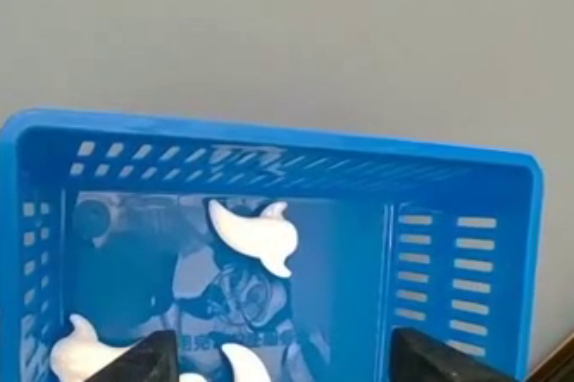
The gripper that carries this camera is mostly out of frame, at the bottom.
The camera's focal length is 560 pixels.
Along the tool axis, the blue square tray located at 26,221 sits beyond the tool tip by 1.2 inches.
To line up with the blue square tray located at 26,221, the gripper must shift left.
